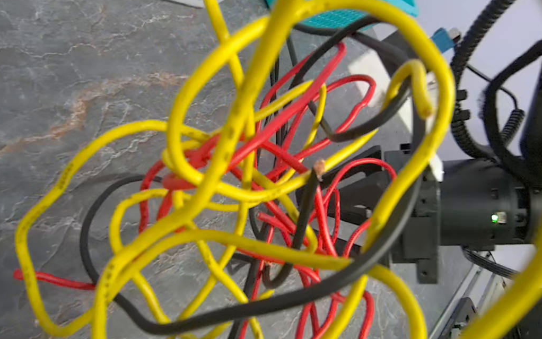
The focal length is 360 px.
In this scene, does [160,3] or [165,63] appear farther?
[160,3]

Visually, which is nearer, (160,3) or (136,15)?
(136,15)

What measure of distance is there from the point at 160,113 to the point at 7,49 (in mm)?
91

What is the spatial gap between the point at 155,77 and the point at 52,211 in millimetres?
122

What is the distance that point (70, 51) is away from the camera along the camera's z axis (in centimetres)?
23.4

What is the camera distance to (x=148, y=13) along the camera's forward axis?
296mm

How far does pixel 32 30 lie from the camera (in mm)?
222

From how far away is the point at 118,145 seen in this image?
230 millimetres

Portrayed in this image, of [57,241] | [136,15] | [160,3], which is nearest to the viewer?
[57,241]

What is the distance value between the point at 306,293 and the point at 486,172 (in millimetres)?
203

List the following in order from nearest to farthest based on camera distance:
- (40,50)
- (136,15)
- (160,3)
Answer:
(40,50)
(136,15)
(160,3)

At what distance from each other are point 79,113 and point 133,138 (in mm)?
34

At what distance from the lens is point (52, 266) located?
0.179 meters

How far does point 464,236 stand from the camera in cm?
22.7

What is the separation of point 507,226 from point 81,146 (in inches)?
10.34

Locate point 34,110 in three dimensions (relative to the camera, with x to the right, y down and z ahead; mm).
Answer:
(-131, -31, 204)

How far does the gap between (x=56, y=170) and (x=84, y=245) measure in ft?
0.138

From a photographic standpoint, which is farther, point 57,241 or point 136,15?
point 136,15

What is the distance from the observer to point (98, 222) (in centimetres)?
20.3

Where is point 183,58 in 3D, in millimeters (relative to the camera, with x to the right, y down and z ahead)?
(-72, -86, 303)

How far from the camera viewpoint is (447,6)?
0.675m

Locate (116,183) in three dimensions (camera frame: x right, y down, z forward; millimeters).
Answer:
(-93, 8, 219)

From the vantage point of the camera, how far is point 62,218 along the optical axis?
0.191 meters
